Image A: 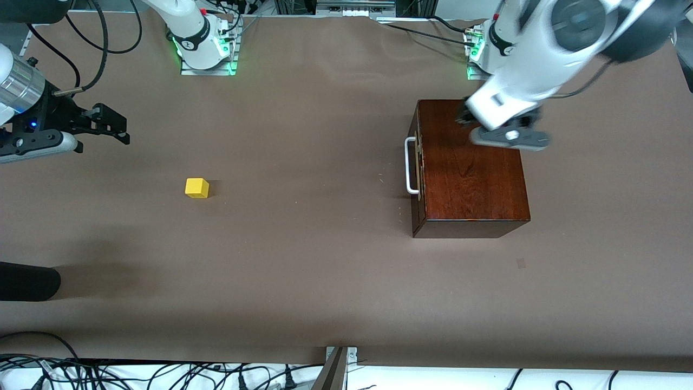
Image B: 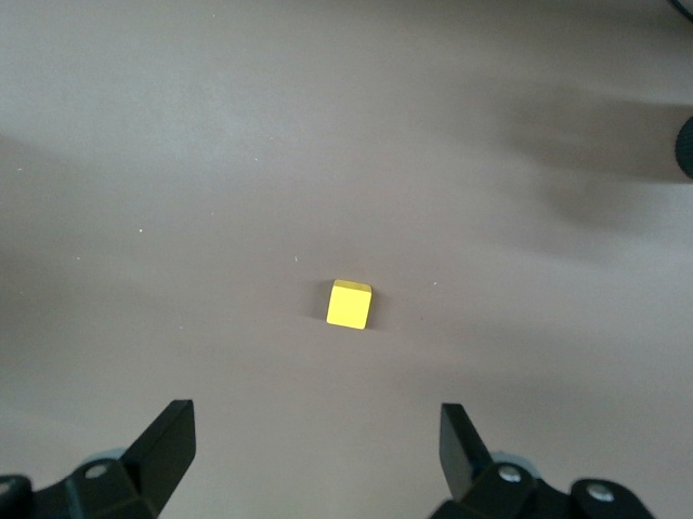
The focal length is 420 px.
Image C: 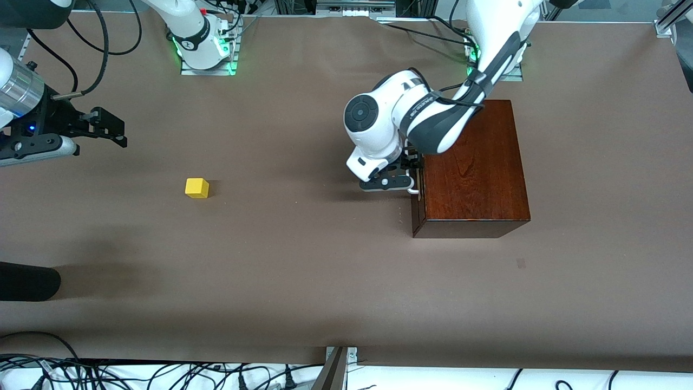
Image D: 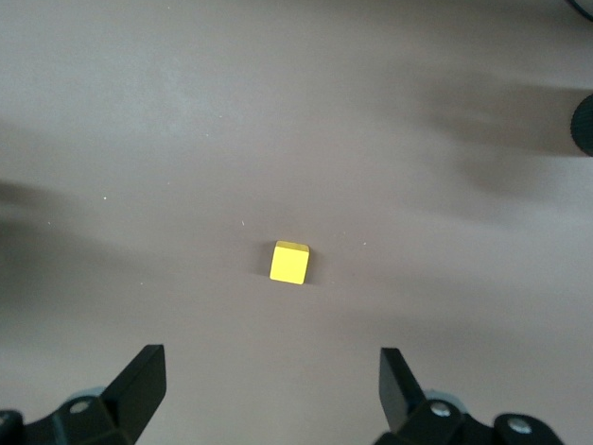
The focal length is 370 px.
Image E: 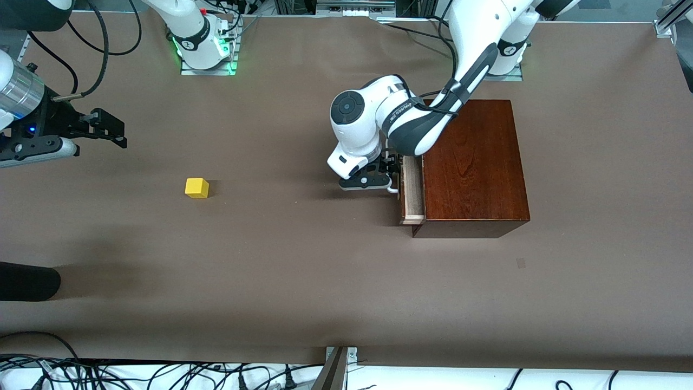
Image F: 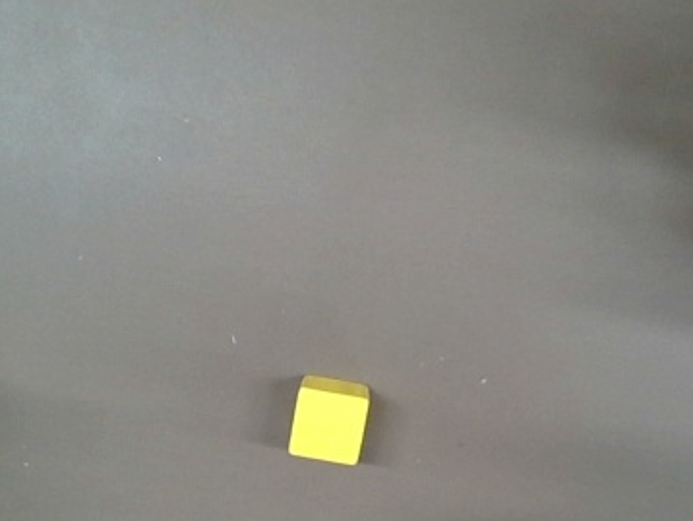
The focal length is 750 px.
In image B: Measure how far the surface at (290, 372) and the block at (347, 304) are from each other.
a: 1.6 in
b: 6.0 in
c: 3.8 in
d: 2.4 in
b
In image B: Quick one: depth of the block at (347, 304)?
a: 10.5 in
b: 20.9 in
b
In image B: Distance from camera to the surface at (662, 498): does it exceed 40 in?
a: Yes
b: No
b
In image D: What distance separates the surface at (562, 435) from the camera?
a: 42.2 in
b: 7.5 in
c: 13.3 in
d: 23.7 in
d
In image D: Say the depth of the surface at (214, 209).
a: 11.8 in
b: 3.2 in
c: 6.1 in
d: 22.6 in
d
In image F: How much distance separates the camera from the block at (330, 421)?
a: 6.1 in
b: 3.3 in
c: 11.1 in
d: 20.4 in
d
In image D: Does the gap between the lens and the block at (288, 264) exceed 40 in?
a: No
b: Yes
a
